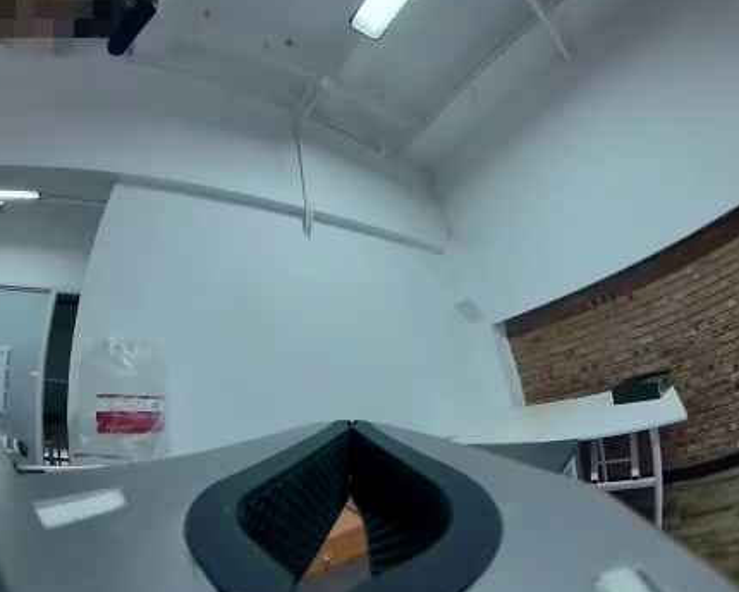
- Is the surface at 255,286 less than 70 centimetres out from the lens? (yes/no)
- no
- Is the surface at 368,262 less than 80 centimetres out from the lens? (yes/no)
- no
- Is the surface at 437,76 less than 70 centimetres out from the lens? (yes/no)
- no
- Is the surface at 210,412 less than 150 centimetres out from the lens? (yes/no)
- yes
